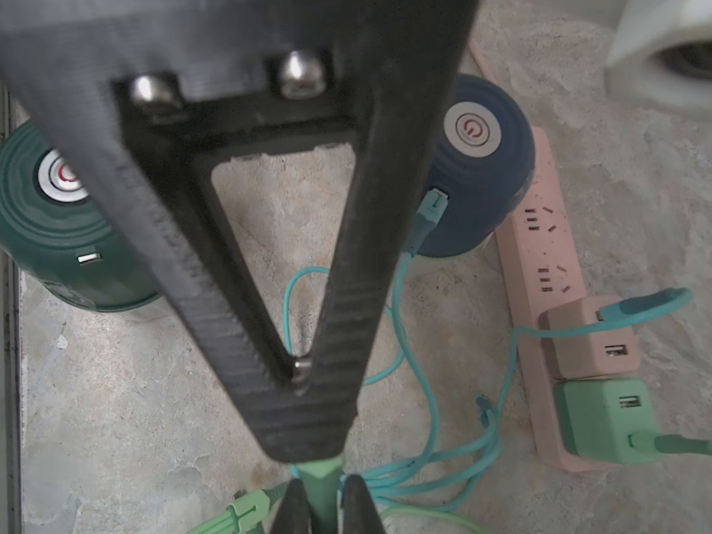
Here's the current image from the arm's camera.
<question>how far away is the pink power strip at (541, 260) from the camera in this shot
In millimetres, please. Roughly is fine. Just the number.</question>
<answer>283</answer>
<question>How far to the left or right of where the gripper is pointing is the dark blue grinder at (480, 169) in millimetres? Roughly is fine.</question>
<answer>right 76</answer>
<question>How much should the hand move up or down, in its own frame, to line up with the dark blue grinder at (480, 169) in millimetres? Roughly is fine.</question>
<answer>up 41</answer>
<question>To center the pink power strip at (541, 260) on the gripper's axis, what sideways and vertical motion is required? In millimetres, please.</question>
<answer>right 153 and down 34</answer>
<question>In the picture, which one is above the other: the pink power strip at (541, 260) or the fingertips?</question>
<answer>the pink power strip at (541, 260)</answer>
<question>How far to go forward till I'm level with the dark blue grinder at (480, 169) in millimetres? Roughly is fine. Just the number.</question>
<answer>134</answer>
